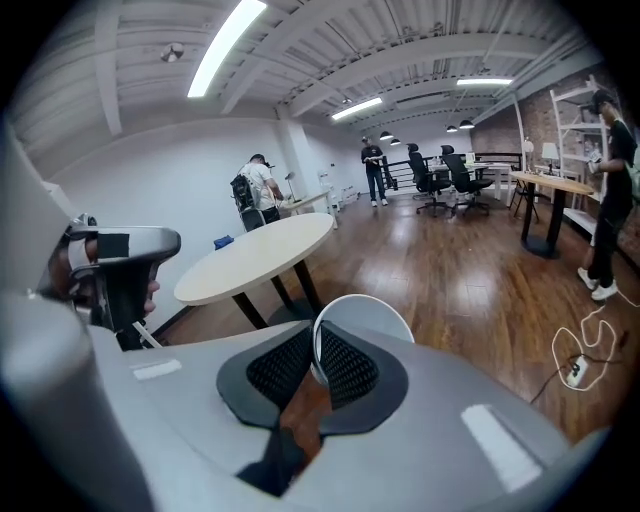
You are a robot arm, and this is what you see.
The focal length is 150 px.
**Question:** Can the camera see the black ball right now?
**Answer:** Nope

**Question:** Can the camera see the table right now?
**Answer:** Yep

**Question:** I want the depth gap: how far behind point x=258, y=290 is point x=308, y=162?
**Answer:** Around 1.33 meters

